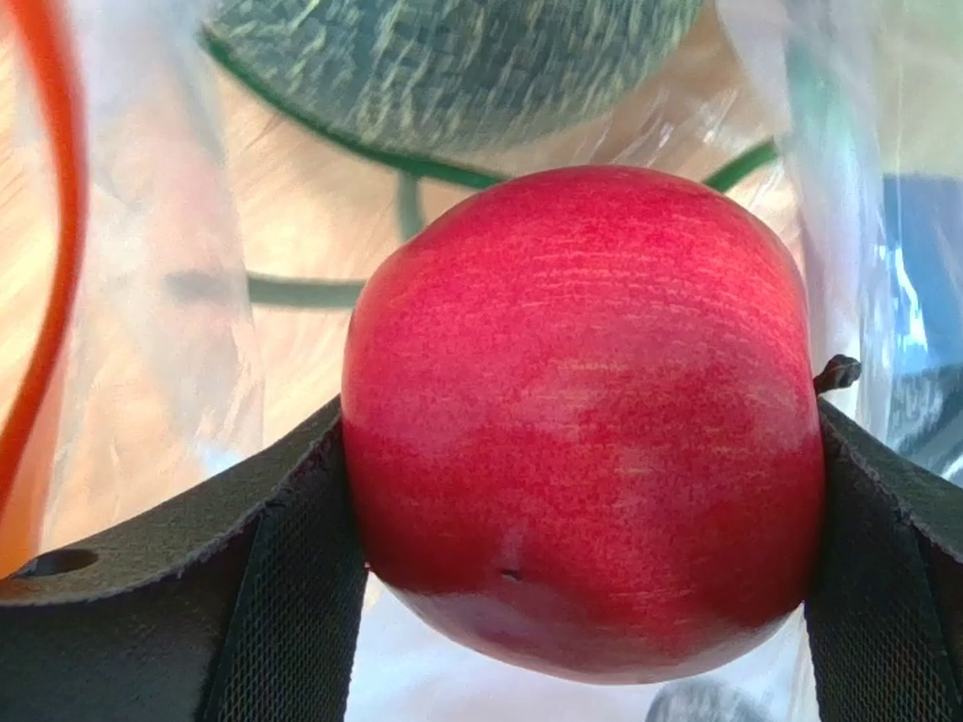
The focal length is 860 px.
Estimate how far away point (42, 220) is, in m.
0.24
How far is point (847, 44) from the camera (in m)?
0.26
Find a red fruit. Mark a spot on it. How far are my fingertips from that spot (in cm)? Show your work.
Where the fingertips would meet: pixel (591, 405), depth ≈ 14.9 cm
Red fruit: pixel (580, 403), depth ≈ 10.7 cm
Ahead = object depth − fingertip depth = 10.7 − 14.9 = -4.2 cm
Right of the fingertips ≈ -0.1 cm
Down from the fingertips ≈ -0.5 cm
Distance = √(ahead² + right² + down²) = √((-4.2)² + (-0.1)² + (-0.5)²) = 4.2 cm
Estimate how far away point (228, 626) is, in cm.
8.3
